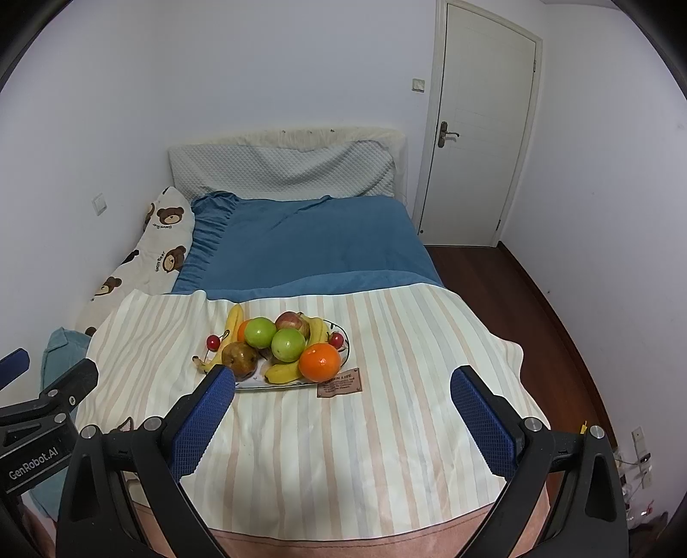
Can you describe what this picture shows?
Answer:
A two-jawed gripper is in front of a bed with a striped cover and blue bedding, with a pile of mixed fruit resting on it, in a white-walled room with a closed door.
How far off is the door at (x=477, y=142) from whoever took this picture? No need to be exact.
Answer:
around 138 centimeters
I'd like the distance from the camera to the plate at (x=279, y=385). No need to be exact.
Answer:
around 39 centimeters
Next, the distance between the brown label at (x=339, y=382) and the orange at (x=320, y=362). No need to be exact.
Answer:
around 5 centimeters
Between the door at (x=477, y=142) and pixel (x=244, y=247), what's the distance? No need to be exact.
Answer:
around 155 centimeters
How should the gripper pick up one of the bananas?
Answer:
Gently, around the middle, without squeezing hard.
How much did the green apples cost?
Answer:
The photo doesn't show what they cost, so I can't tell.
